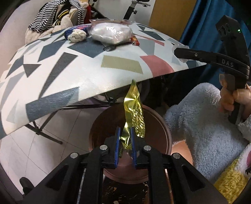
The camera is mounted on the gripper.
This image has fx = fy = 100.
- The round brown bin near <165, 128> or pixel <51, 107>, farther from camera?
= round brown bin near <165, 128>
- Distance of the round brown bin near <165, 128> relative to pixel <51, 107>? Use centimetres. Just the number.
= 32.5
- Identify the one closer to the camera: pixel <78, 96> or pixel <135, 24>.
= pixel <78, 96>
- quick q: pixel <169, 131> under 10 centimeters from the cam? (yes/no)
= No.
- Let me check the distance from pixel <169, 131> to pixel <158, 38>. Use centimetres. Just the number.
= 40.2
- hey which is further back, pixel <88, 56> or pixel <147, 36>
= pixel <147, 36>
